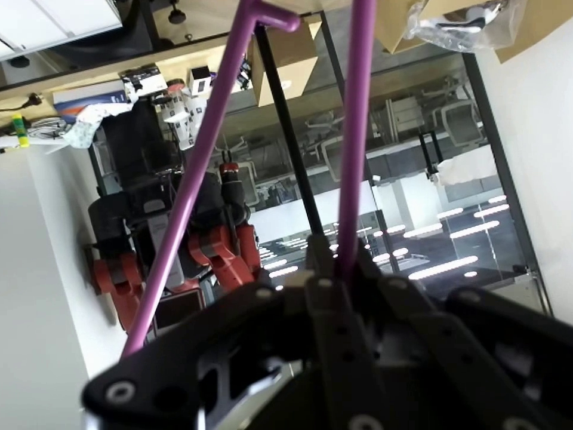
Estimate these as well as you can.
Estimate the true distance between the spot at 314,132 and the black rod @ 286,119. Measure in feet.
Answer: 13.6 ft
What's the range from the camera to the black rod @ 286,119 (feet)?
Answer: 2.4 ft
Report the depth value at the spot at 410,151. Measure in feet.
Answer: 14.5 ft
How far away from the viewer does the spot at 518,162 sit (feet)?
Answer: 10.1 ft
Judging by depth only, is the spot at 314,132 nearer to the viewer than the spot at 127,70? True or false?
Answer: False
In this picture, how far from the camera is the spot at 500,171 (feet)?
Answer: 10.7 ft
